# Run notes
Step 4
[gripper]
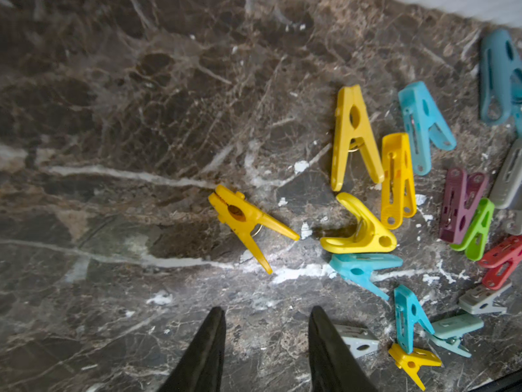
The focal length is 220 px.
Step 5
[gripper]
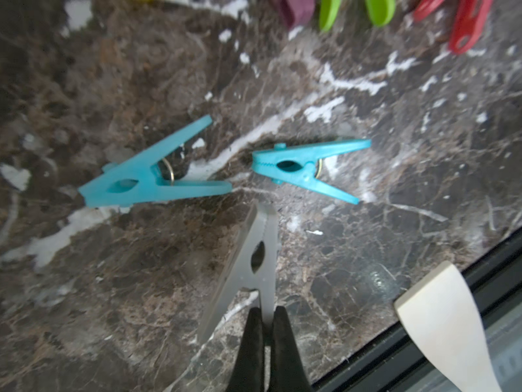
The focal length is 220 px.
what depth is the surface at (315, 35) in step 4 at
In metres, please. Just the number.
0.120
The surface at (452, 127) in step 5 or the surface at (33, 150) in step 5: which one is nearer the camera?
surface at (33, 150) in step 5
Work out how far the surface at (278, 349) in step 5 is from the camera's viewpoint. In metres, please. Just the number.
0.071
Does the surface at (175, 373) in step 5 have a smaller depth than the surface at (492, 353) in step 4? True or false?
true
